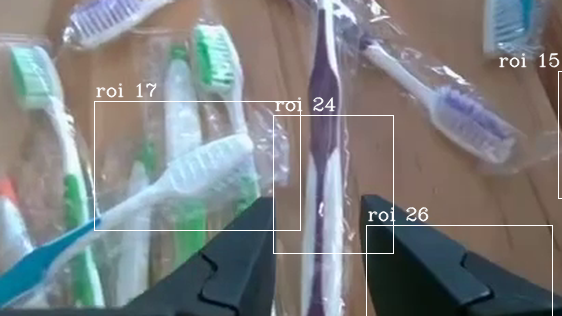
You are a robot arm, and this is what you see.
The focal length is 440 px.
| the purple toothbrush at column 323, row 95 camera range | 17.0 cm. |
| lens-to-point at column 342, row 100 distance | 17.2 cm. |
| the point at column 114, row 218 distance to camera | 14.7 cm. |
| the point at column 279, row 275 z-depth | 15.5 cm. |
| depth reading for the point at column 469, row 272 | 6.7 cm. |
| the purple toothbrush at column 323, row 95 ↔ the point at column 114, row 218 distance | 8.7 cm. |
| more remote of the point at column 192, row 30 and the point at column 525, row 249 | The point at column 192, row 30. |
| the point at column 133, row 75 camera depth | 18.7 cm. |
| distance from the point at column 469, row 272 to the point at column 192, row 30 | 15.5 cm. |
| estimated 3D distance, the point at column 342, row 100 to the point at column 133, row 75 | 8.9 cm. |
